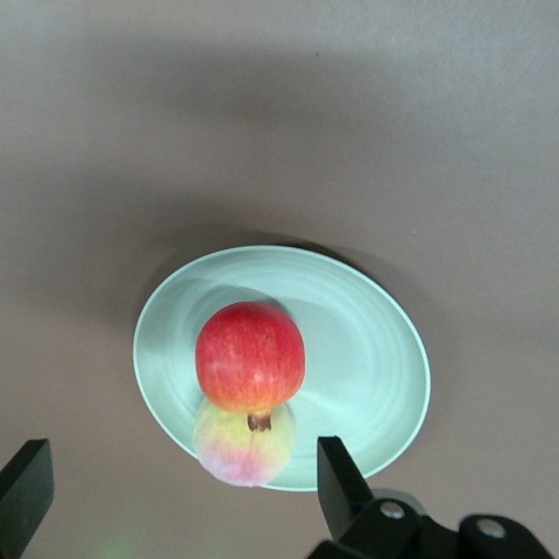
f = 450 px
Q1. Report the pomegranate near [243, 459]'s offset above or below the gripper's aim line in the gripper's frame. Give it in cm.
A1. down: 9 cm

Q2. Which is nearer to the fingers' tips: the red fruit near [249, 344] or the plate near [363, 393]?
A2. the red fruit

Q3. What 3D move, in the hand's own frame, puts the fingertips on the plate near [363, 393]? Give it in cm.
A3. right: 13 cm, down: 5 cm, forward: 18 cm

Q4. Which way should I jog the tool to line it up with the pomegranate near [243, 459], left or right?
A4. right

